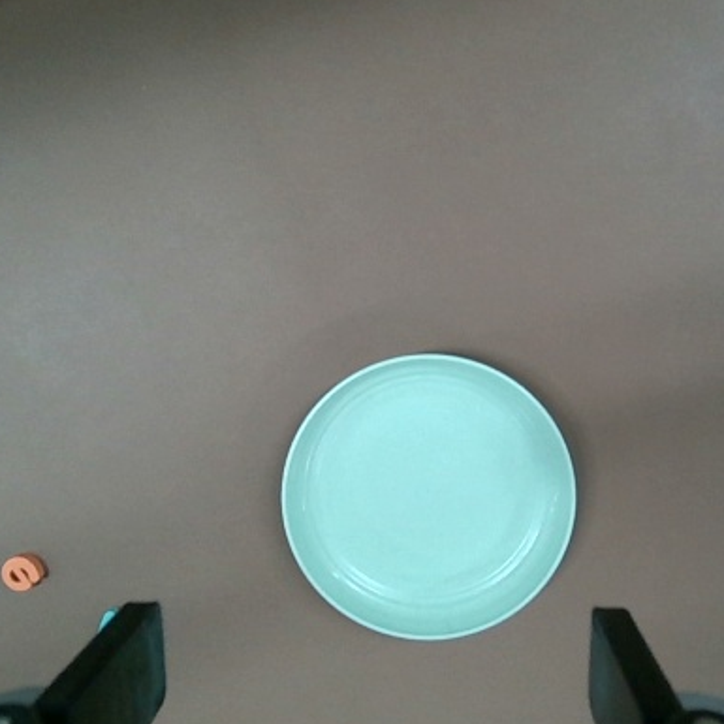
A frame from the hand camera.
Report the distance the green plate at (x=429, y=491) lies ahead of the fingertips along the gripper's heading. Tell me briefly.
34.0 cm more.

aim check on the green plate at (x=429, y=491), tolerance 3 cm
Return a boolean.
False

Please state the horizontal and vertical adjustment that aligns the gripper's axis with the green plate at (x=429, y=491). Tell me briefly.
Go 1.3 cm to the right and 7.3 cm down.

